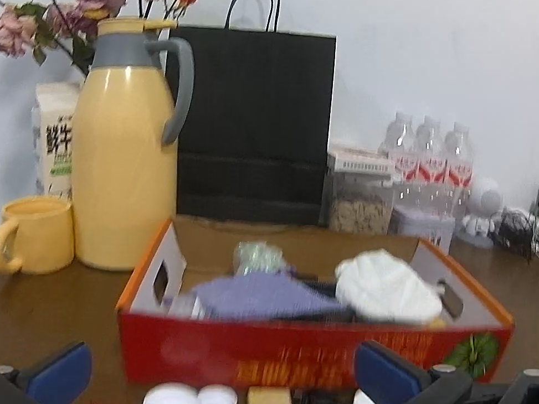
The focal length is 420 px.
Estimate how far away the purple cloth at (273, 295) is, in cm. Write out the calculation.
Real size ≈ 10.6 cm
Edges: (196, 295), (324, 295)
Apparent size = 324 − 196 = 128 px
Distance from the camera = focal length × real size / apparent size = 420 × 10.6 / 128 = 34.8 cm
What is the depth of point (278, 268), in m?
0.450
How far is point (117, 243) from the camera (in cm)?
49.7
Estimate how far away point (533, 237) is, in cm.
68.9
